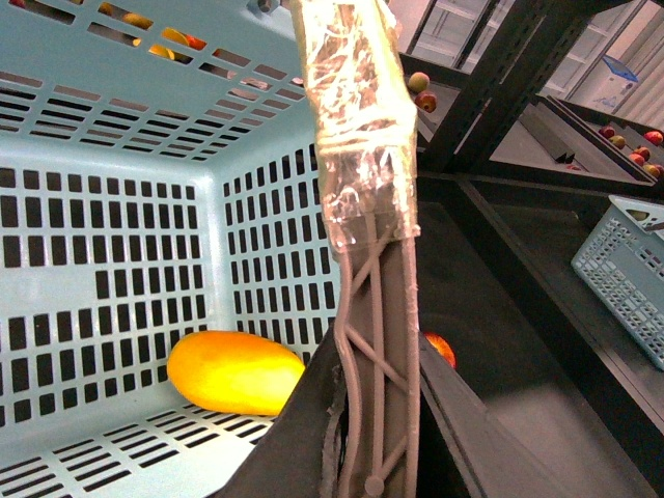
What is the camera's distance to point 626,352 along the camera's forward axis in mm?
889

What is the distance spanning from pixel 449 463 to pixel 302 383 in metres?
0.026

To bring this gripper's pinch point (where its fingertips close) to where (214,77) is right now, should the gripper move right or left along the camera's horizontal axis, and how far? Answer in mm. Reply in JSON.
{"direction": "left", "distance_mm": 79}

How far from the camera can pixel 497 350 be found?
757 millimetres

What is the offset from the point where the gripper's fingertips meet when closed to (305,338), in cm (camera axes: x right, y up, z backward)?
(-3.0, -4.6, -21.6)

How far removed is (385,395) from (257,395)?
0.831ft

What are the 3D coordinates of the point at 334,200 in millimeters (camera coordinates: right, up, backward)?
(1, 10, -78)

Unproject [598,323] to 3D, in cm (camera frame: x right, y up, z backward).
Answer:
(61.3, -15.7, -94.4)

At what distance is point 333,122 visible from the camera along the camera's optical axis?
80 mm

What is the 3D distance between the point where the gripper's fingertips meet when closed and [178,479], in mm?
180

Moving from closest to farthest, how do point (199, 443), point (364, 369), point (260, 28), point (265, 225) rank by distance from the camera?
point (364, 369) → point (260, 28) → point (199, 443) → point (265, 225)

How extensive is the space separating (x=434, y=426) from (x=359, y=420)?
0.012 meters

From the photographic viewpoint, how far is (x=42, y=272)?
0.290m

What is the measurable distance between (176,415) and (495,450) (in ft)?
0.966

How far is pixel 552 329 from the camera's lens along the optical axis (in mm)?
801

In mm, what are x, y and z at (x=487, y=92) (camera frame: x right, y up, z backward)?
(365, 381, -967)

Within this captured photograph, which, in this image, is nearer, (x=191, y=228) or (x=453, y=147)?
(x=191, y=228)

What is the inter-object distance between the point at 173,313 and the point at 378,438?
1.020ft

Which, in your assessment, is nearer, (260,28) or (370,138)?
(370,138)

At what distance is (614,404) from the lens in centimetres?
69.5

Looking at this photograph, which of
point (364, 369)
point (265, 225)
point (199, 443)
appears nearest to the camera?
point (364, 369)

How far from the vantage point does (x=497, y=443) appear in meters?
0.062

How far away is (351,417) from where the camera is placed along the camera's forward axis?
2.62 inches

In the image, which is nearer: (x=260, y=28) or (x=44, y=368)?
(x=260, y=28)

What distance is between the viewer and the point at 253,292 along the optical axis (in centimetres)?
34.8

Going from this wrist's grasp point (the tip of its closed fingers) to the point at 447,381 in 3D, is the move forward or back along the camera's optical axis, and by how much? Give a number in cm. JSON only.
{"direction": "back", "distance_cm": 2.9}

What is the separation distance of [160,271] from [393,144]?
0.311m
